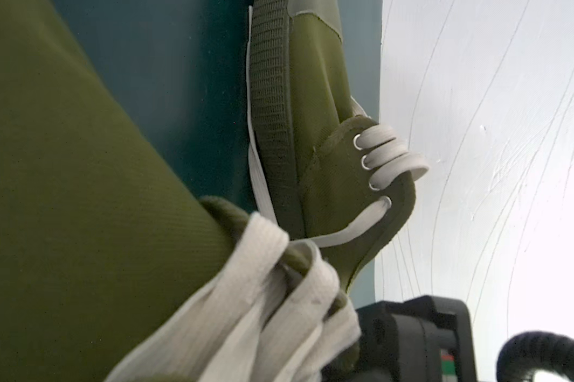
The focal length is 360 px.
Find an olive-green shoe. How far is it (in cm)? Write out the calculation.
Position in the image: (334, 168)
Edges: (251, 8), (377, 252)
Size in the image = √((377 − 251)² + (252 − 8)²) = 275 px
Actual size ≈ 14.8 cm
Distance = focal length × actual size / size in the image = 360 × 14.8 / 275 = 19.4 cm
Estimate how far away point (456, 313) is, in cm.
10.9
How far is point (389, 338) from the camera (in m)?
0.105
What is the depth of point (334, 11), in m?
0.239
